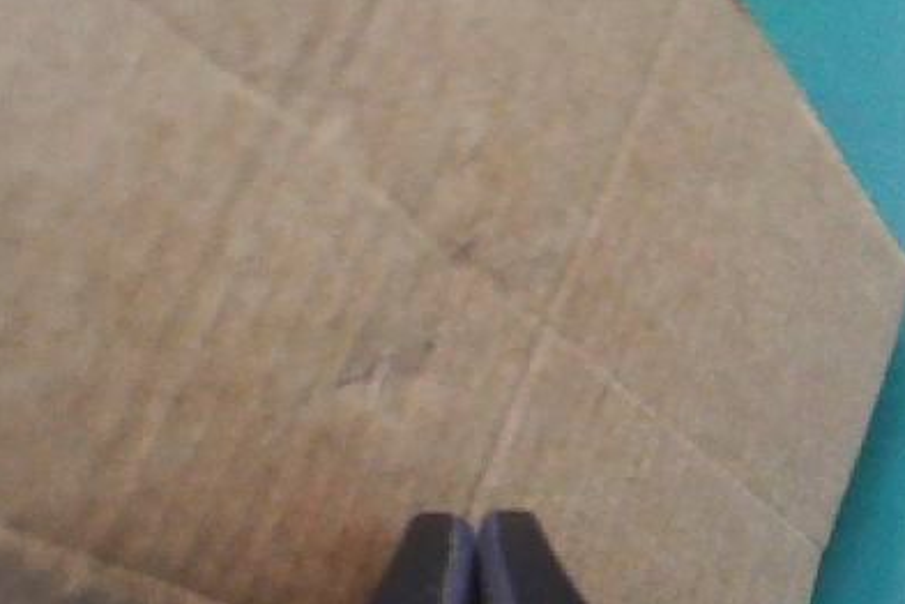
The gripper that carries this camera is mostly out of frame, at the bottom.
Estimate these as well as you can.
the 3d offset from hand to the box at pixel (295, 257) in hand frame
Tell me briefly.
Travel 0.017 m left, 0.038 m up and 0.002 m forward.
